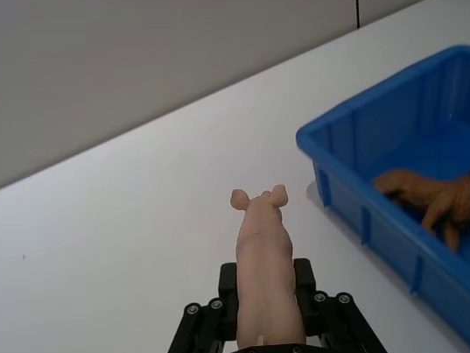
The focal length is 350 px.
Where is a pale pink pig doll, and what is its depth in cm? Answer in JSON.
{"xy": [270, 320], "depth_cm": 14.1}
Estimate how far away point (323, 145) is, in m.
0.26
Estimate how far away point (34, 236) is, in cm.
33.2
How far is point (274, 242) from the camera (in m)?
0.16
